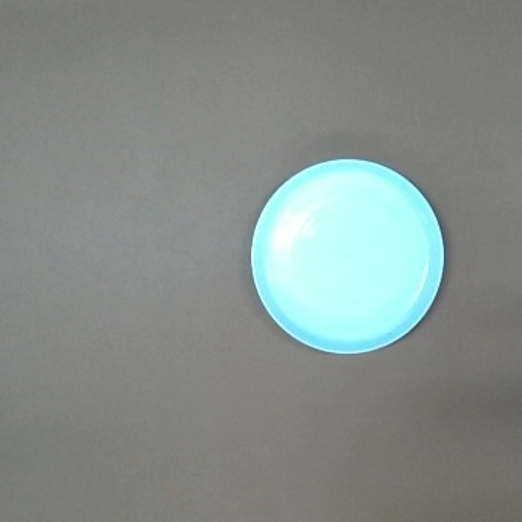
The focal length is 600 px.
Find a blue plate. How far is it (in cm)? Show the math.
Location: (348, 251)
Edges: (347, 159), (347, 352)
Span in the image = 352 - 159 = 193 px
Real span: about 18.5 cm
Distance = focal length * real span / span in the image = 600 * 18.5 / 193 = 57.5 cm
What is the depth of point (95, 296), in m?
0.608
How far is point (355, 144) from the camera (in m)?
0.572
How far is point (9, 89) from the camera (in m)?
0.581
